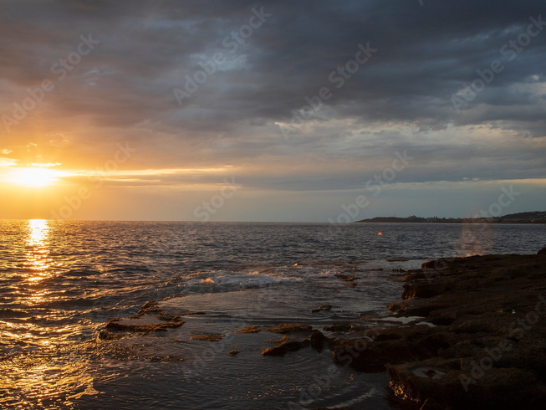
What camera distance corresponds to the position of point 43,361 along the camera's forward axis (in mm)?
9933

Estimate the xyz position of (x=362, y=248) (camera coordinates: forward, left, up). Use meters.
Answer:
(53.72, -11.27, -5.66)

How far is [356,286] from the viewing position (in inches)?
862

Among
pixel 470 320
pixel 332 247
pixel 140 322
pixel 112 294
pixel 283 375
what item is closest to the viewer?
pixel 283 375

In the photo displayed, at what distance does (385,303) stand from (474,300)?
12.5 ft

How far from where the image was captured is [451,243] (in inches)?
2711

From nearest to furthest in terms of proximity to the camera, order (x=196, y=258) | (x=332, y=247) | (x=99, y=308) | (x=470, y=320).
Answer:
(x=470, y=320), (x=99, y=308), (x=196, y=258), (x=332, y=247)

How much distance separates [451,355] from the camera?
8.24m

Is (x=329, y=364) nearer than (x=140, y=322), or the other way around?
(x=329, y=364)

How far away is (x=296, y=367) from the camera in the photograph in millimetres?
9207

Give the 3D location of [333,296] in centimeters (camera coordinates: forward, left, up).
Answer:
(1880, -267, -410)

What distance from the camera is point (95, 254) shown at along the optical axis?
42503 millimetres

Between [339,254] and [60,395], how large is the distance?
38381mm

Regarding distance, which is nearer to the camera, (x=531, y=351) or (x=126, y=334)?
(x=531, y=351)

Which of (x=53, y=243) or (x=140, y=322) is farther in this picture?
(x=53, y=243)

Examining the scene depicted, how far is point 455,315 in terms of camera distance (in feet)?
40.8

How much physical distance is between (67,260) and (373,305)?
29345 mm

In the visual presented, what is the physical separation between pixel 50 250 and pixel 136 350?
4348 centimetres

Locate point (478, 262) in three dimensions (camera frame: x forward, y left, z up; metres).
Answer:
(28.15, -13.57, -3.85)

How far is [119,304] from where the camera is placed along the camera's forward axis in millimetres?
17919

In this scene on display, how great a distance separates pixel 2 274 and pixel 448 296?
25.4 meters

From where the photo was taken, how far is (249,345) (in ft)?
36.4

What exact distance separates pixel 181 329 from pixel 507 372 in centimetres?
916
